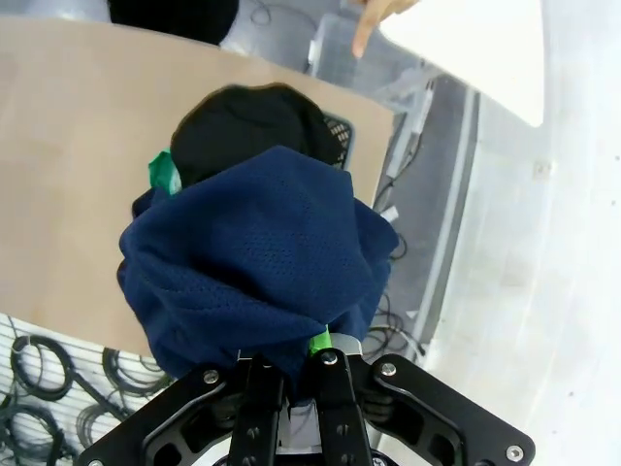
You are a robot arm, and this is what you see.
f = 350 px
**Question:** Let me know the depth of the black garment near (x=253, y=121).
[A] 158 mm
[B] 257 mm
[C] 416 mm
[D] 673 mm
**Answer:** C

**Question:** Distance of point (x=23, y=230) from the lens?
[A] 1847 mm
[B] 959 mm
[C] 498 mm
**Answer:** C

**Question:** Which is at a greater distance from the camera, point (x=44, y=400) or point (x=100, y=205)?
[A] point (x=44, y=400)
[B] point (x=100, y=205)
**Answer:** A

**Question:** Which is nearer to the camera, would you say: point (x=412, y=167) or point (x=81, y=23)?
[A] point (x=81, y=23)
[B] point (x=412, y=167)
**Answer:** A

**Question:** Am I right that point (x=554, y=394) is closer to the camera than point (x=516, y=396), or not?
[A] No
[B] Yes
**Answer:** B

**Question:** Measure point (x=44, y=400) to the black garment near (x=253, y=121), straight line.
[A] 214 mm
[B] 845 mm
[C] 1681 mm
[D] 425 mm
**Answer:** B

